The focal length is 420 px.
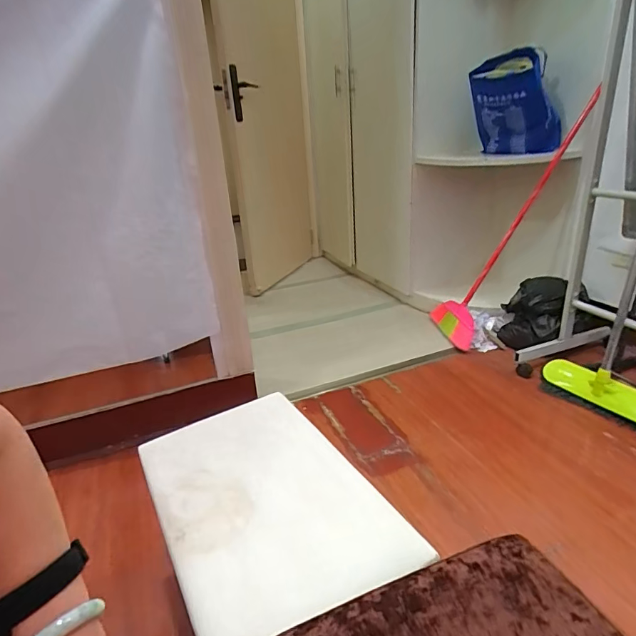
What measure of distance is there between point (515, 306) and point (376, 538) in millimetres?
1359

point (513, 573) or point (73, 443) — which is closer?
point (513, 573)

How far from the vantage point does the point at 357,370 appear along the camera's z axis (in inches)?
62.88

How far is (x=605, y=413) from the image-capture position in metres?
1.268

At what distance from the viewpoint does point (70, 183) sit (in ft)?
3.309

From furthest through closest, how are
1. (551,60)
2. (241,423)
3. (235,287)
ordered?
1. (551,60)
2. (235,287)
3. (241,423)

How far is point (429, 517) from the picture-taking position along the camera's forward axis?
0.978 metres

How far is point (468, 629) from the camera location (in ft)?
1.396

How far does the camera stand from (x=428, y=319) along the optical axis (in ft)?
6.637

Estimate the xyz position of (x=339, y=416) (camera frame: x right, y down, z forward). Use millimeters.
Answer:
(68, 318, 1370)

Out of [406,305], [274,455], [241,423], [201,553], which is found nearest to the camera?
[201,553]

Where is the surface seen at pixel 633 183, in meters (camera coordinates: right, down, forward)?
(0.971, -0.413, 1.301)

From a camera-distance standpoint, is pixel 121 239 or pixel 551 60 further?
pixel 551 60

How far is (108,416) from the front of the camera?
125.9 centimetres

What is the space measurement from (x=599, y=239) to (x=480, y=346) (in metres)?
0.602

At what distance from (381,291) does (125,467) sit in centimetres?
166.1

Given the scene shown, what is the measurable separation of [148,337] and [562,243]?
1650mm

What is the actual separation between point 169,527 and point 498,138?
5.912ft

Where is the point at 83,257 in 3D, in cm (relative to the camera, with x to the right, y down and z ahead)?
(-61.0, -15.8, 109.8)

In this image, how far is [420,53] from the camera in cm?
169.7

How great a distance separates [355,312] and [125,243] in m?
1.327

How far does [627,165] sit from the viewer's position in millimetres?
1290

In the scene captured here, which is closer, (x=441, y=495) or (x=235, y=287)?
(x=441, y=495)
